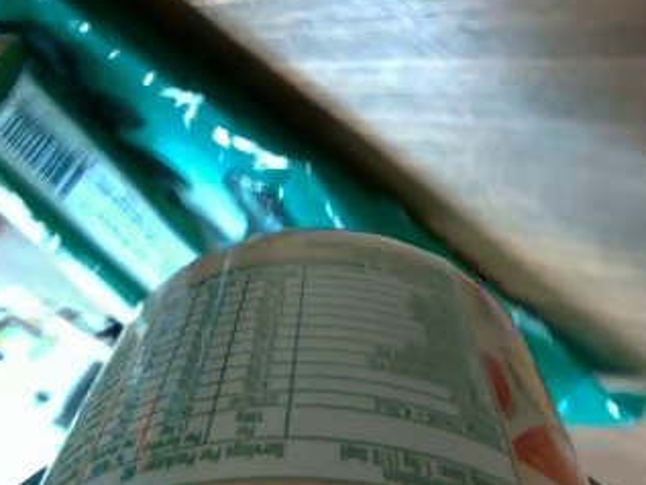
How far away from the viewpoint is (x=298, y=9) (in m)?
0.103

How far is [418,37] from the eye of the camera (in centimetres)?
9.6

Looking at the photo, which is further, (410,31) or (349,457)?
(410,31)

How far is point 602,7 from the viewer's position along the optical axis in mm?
78

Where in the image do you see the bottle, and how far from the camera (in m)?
(316, 398), 0.065 m

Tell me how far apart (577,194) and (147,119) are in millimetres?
87

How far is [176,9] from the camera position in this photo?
11.8cm

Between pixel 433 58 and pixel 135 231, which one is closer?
pixel 433 58

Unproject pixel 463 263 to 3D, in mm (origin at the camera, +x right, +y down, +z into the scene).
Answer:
(32, 5, 150)

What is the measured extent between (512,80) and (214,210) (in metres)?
0.089

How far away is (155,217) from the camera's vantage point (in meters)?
0.175

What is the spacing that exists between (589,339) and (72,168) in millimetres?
126

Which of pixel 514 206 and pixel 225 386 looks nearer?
pixel 225 386

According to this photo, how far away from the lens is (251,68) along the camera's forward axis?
0.123 meters

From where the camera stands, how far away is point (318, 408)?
6.4cm

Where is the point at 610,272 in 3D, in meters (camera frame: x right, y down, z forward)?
(0.054, 0.006, 0.124)

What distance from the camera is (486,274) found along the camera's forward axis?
149 millimetres

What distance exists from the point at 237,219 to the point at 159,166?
22mm
